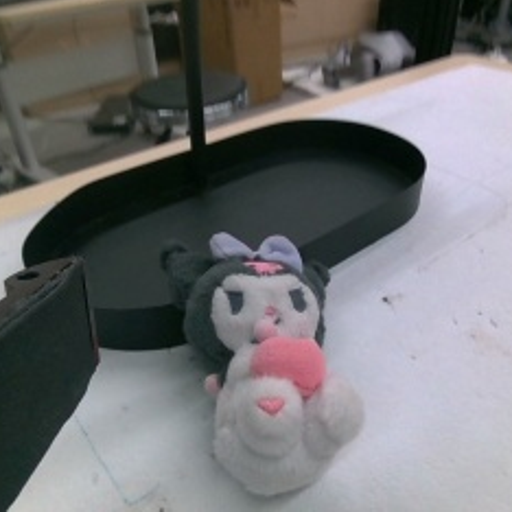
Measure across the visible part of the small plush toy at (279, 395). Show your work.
True size ≈ 10.9 cm
Edge pixels: (237, 242), (304, 484)
Size in the image = √((304 - 237)² + (484 - 242)²) = 251 px
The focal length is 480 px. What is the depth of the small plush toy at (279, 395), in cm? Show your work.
Depth = focal length · true size / size in the image = 480 · 10.9 / 251 = 20.8 cm
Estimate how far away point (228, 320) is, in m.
0.195
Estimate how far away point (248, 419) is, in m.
0.157
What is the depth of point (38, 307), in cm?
7.1
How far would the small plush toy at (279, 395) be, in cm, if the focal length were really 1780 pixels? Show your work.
Depth = focal length · true size / size in the image = 1780 · 10.9 / 251 = 77.3 cm
